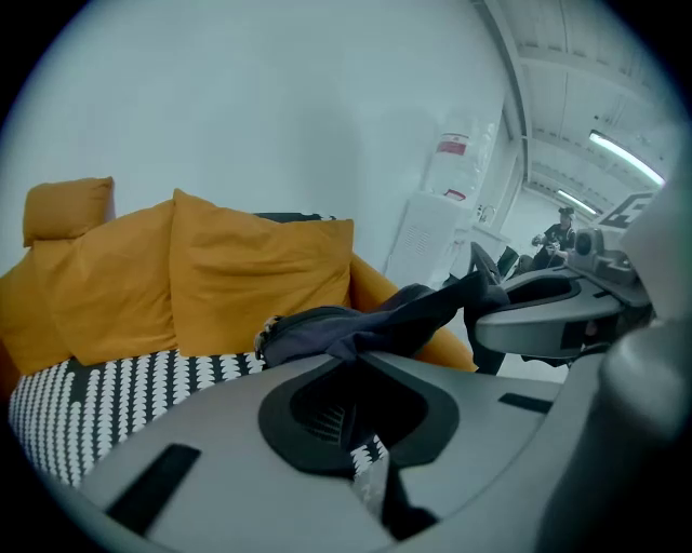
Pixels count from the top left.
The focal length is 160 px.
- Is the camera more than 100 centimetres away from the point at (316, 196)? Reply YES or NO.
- NO
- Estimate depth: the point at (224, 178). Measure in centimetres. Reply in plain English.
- The camera sees the point at (224, 178) at a depth of 37.1 centimetres.
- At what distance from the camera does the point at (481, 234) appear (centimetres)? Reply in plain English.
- Seen from the camera, the point at (481, 234) lies at a depth of 124.4 centimetres.
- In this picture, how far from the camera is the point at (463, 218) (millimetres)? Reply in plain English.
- Looking through the camera, the point at (463, 218) is about 637 millimetres away.
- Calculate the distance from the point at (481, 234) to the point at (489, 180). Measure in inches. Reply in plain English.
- From the point at (481, 234) to the point at (489, 180) it is 43.6 inches.
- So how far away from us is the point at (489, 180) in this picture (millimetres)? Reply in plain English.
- Measured from the camera, the point at (489, 180) is 1569 millimetres away.
